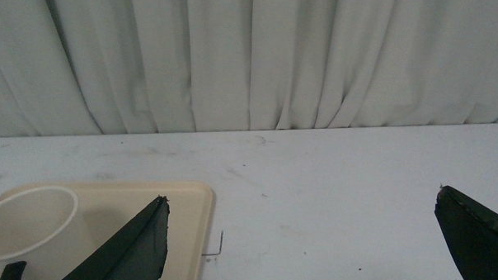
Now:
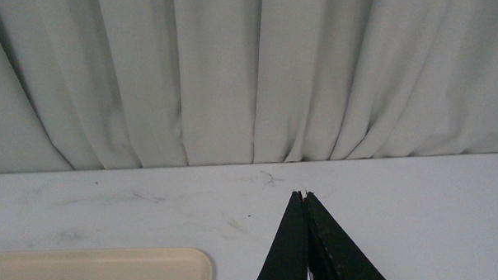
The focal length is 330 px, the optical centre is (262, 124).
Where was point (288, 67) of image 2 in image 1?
[274, 44]
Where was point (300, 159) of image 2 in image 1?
[289, 127]
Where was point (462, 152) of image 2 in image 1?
[428, 123]
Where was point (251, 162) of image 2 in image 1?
[248, 129]
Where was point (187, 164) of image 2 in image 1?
[195, 130]
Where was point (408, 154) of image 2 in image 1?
[381, 124]
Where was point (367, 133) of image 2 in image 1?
[342, 103]
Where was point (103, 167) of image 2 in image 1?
[126, 131]
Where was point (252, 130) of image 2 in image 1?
[248, 99]
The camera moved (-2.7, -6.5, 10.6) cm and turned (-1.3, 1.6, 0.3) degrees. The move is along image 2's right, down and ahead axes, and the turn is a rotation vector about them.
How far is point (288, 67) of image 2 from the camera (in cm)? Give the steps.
Same point in image 1: (274, 44)
Lens distortion: small
Without the rotation = (274, 44) rotated by (1.3, -1.6, -0.3) degrees = (264, 36)
Shift in y = 36 - 67 = -31 px
Pixels from centre = 36 - 124 = -88 px
Depth = (focal length * move down - pixels from centre * move ahead) / shift = (330 * (-6.5) - (-88) * 10.6) / (-31) = (-2145 - (-932.8)) / (-31) = -1212.2 / (-31) = 39.1 cm
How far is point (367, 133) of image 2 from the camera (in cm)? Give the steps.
Same point in image 1: (342, 103)
Lens distortion: small
Without the rotation = (342, 103) rotated by (1.3, -1.6, -0.3) degrees = (332, 95)
Shift in y = 95 - 133 = -38 px
Pixels from centre = 95 - 124 = -29 px
Depth = (focal length * move down - pixels from centre * move ahead) / shift = (330 * (-6.5) - (-29) * 10.6) / (-38) = (-2145 - (-307.4)) / (-38) = -1837.6 / (-38) = 48.4 cm
